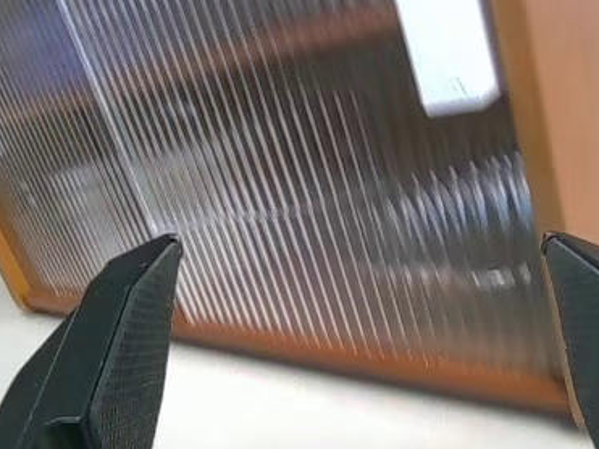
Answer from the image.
I'm checking: the surface at (131, 448) further than 6.2 cm from the camera?
yes

Camera distance of the surface at (126, 349)? In cm, please. Round it. Number only.
8

What's the distance to the surface at (108, 428) from the camera position? In cm, please. Round it. Number only.
7

Estimate the camera's range to the surface at (163, 289). In cm, please. Round it. Number only.
10

Range to the surface at (418, 118)? In cm, please. Round it. Number only.
19

What distance is the surface at (270, 359) from the camera at? In cm, please. Round it. Number only.
30

i need the depth for the surface at (8, 73)
In cm, please. Round it. Number only.
32

